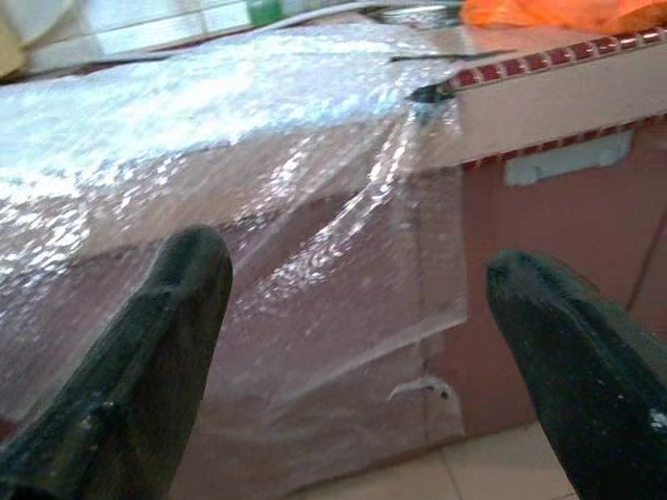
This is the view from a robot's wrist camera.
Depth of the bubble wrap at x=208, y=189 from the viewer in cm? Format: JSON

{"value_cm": 33.0}

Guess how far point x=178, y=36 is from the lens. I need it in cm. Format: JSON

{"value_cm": 77.5}

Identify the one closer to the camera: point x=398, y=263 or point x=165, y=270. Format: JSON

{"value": "point x=165, y=270"}

